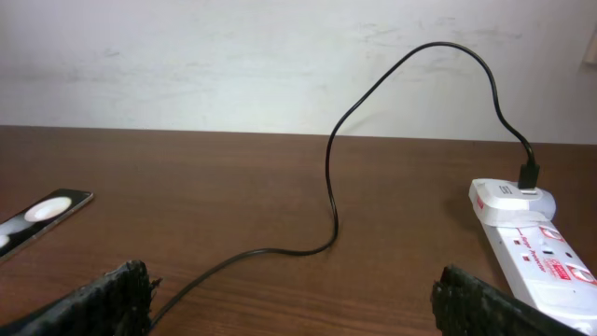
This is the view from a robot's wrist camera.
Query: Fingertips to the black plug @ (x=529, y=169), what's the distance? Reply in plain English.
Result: The black plug @ (x=529, y=169) sits 32.4 cm from the gripper's fingertips.
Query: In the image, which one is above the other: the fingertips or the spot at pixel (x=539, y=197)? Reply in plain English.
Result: The spot at pixel (x=539, y=197) appears above the fingertips in the image.
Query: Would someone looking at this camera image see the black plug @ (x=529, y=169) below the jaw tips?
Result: No.
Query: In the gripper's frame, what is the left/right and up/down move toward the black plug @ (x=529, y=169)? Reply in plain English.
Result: The alignment correction needed for the black plug @ (x=529, y=169) in the tool frame is 23.9 cm to the right and 6.0 cm down.
